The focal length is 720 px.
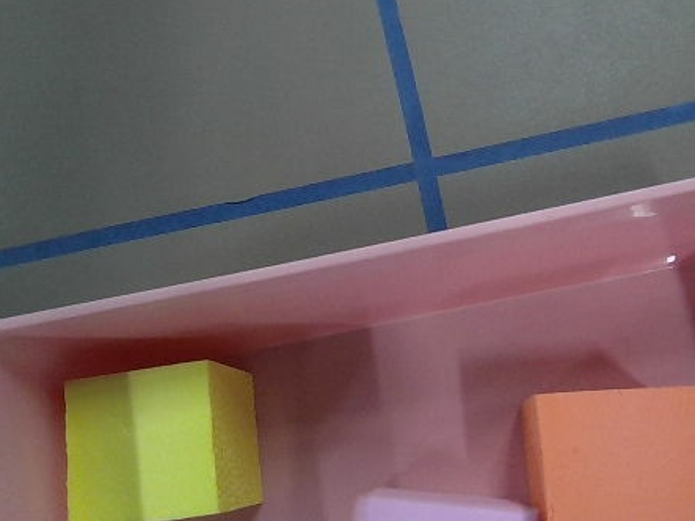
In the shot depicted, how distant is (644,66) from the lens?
1.191 feet

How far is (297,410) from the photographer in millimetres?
347

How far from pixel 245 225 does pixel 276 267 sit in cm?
12.2

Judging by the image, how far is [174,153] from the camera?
39.2 cm

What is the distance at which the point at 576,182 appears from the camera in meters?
0.355

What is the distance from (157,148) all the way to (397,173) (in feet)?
0.428

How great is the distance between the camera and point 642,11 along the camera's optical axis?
14.56 inches

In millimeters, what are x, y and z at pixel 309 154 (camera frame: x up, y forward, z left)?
(55, 380, 19)

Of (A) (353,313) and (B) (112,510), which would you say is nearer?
(B) (112,510)

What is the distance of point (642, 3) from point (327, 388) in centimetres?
25.2

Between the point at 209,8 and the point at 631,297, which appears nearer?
the point at 631,297

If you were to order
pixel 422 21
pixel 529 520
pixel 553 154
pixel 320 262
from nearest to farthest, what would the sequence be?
pixel 320 262, pixel 529 520, pixel 553 154, pixel 422 21

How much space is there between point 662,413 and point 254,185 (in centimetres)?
22.4

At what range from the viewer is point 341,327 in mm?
344

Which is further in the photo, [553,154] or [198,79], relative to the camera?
[198,79]

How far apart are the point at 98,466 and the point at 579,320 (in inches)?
8.73

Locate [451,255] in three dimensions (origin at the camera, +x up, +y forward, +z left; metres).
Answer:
(0.002, 0.267, -0.038)

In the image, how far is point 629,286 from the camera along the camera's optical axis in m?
0.336

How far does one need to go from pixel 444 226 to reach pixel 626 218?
0.366 ft

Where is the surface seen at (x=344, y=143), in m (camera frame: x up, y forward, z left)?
(0.060, 0.378, 0.002)

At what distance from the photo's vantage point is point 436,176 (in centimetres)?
36.7

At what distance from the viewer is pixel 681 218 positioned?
27.3 centimetres

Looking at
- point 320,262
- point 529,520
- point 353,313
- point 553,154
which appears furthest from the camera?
point 553,154
